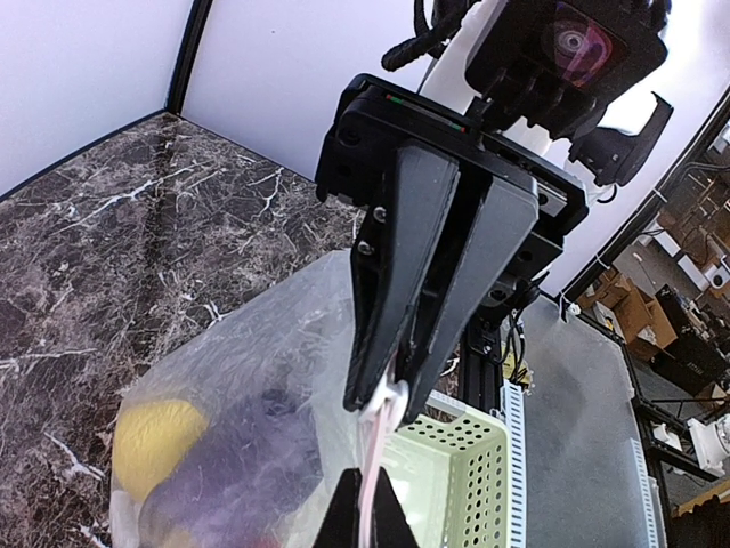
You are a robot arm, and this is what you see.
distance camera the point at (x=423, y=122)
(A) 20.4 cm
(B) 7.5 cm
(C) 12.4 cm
C

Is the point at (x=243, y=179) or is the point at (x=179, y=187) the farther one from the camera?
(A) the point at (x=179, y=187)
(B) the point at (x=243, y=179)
B

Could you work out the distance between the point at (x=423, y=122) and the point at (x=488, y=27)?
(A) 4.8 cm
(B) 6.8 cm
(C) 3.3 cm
A

